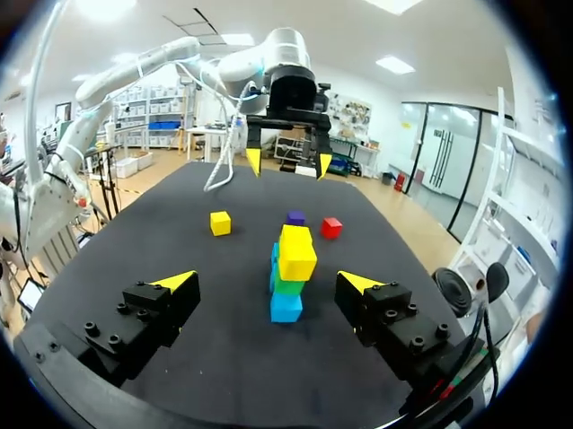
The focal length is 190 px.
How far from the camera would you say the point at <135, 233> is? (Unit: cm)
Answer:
26.0
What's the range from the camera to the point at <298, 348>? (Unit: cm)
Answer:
17.0
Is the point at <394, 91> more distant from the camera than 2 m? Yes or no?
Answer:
yes
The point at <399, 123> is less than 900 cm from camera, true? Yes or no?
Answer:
yes
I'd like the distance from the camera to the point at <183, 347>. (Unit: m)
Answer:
0.137
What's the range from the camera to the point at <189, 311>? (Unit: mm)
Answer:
86
